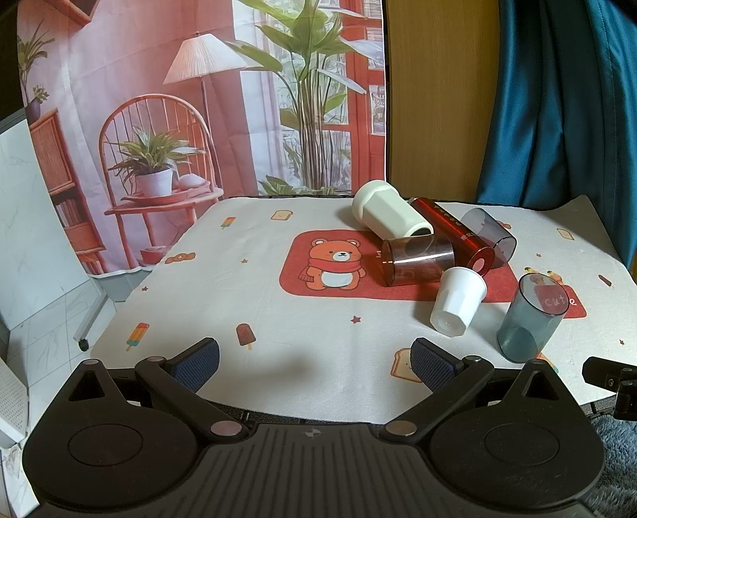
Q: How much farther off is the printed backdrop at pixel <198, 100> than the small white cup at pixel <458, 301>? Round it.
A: 36 cm.
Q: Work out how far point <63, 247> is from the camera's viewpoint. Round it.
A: 112 cm.
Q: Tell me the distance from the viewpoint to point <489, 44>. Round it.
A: 41 cm.
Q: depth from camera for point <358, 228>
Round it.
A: 54 cm.
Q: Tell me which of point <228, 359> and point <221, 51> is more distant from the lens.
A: Point <221, 51>.
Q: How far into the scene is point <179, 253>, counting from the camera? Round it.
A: 52 cm.
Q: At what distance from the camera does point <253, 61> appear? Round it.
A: 62 cm.
